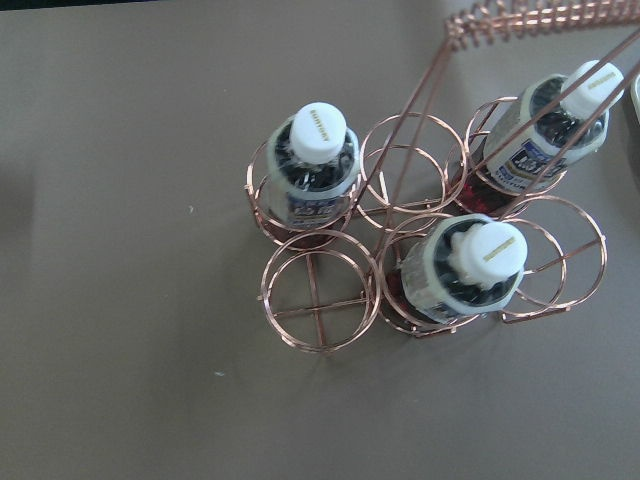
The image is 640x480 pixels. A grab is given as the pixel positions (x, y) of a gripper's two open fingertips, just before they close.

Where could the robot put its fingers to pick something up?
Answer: [[363, 139], [410, 156]]

